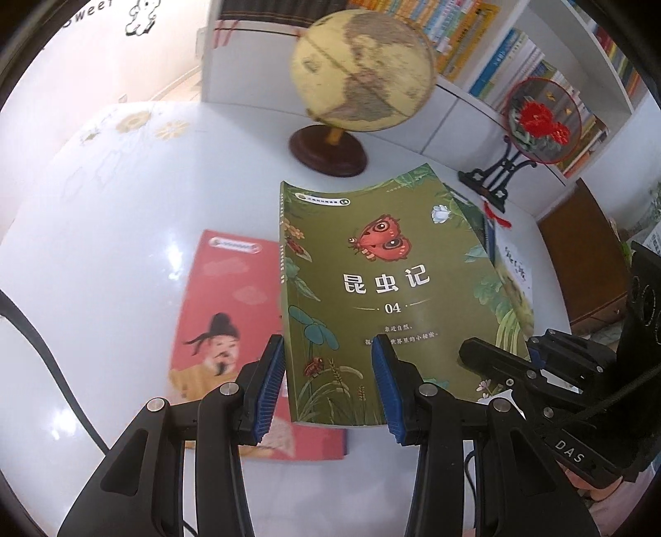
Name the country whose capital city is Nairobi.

Nairobi is the capital of Kenya.

quick q: the point near <223, 330> farther from cam than the black stand near <498, 175>?

no

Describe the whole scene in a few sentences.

A shiny white tabletop holds a few illustrated books, a vintage-style globe and a small round ornament with red flowers on a dark stand. White shelves full of books stand behind it, and a black gripper with two jaws comes in from the bottom of the view.

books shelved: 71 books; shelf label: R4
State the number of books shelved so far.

71 books

is the white table near <123, 248> closer than 500 mm to the camera

yes

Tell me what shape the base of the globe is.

The globe's base is round.

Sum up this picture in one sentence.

A black gripper with blue pads reaches toward illustrated books on a glossy white surface, with a globe and bookshelves behind them.

